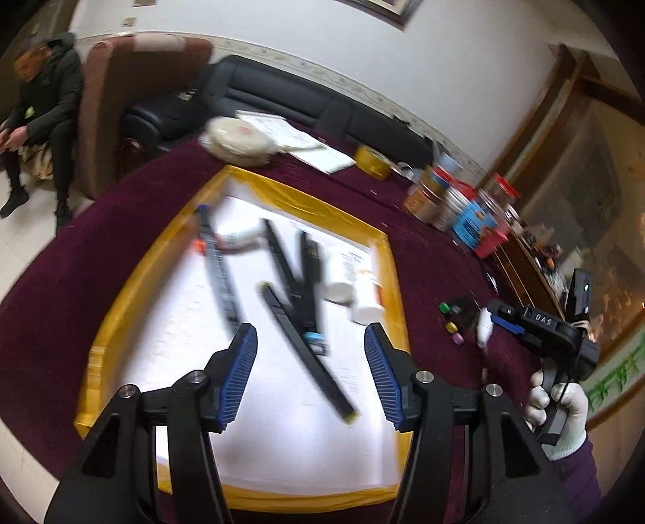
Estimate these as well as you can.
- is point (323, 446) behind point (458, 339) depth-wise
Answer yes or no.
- No.
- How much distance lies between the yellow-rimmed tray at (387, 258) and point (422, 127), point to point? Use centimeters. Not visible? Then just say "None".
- Approximately 170.4 cm.
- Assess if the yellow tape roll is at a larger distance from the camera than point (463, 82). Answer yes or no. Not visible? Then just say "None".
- No.
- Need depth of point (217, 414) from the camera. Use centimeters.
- Approximately 6.1 cm.
